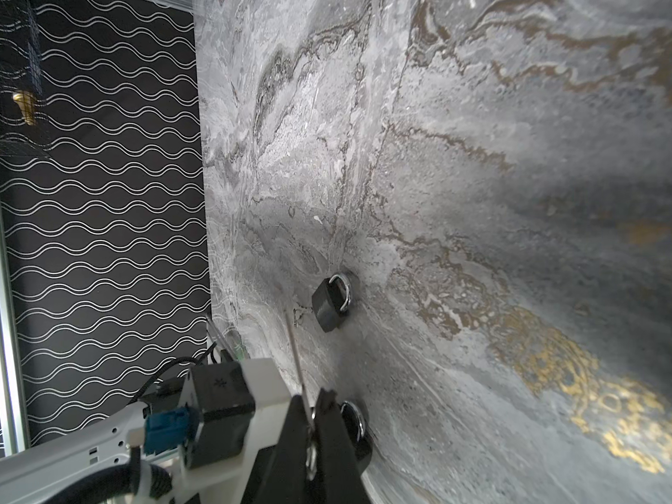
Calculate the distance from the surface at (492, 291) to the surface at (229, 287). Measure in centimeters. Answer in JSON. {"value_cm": 47.8}
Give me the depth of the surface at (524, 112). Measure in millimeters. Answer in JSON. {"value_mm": 116}
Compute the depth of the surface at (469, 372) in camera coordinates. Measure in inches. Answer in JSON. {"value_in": 5.7}
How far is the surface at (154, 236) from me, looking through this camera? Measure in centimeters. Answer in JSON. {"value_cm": 66.1}
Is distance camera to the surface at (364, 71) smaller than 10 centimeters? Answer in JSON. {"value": false}
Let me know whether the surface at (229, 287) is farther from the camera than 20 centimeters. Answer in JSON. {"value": true}
